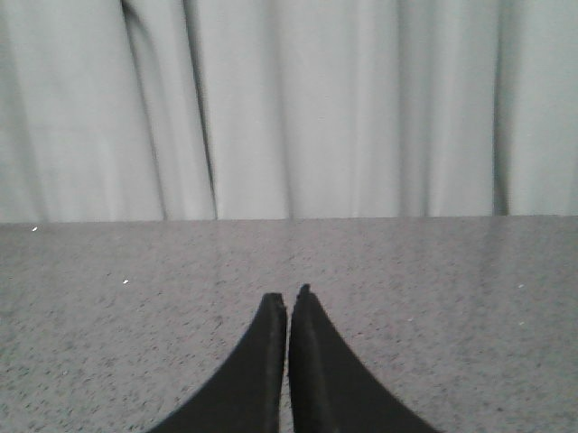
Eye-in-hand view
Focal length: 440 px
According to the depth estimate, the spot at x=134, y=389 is 12.7 in from the camera.
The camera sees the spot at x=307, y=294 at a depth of 4.4 in.
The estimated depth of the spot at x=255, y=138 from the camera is 23.4 in.
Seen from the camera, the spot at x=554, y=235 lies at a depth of 22.7 in.
